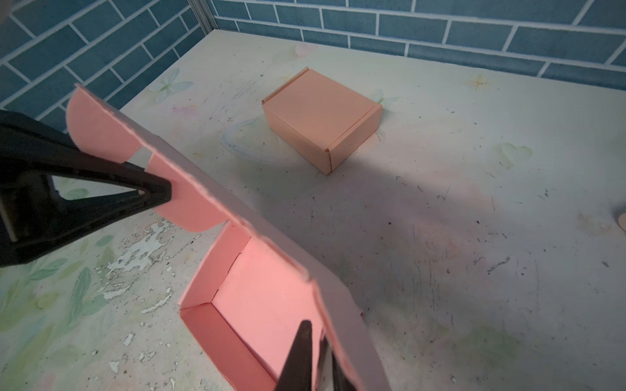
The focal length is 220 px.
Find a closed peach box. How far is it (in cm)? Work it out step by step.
Position in the image: (322, 118)
Edges: (292, 147), (344, 86)
Size in pixels = √((344 - 292)² + (147 - 86)²) = 80 px
Physical size ≈ 11.5 cm
Distance = focal length · physical size / size in pixels = 220 · 11.5 / 80 = 31.6 cm
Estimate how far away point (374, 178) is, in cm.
30.0
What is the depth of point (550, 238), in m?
0.231
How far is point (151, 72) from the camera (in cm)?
57.6
